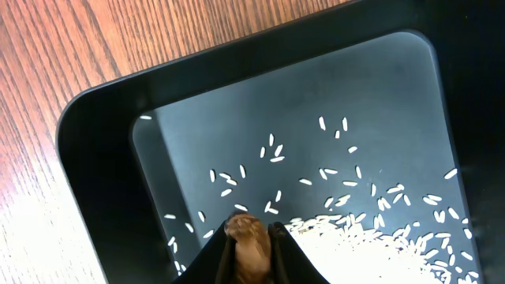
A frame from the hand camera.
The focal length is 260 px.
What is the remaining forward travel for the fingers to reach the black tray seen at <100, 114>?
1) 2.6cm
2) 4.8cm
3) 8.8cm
2
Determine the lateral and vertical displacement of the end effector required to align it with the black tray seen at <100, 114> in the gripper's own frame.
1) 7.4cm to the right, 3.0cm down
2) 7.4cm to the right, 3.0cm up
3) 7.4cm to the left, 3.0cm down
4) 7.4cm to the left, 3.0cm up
4
